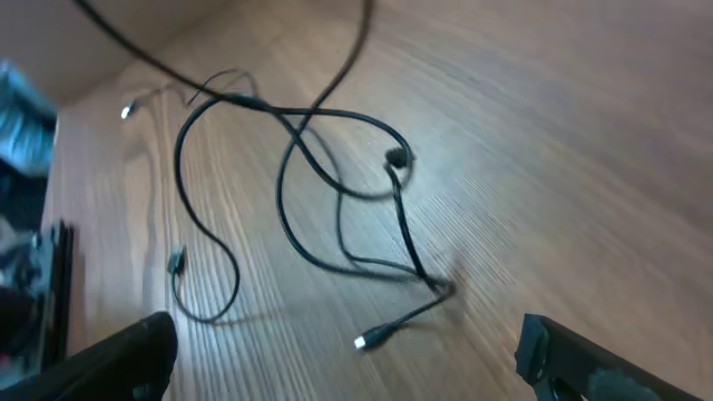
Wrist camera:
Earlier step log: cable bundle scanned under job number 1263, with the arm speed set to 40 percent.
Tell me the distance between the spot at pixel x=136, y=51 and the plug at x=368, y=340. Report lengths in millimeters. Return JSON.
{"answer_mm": 756}
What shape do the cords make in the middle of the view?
Loose, overlapping loops
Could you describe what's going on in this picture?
Thin black cables lie in loose loops across a brown wood-grain surface, with some rising out of the top of the view. Two dark gripper tips show at the bottom corners, and there is some blurry clutter at the left edge.
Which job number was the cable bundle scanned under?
It was scanned under job number 1263.
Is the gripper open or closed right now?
The gripper is open.
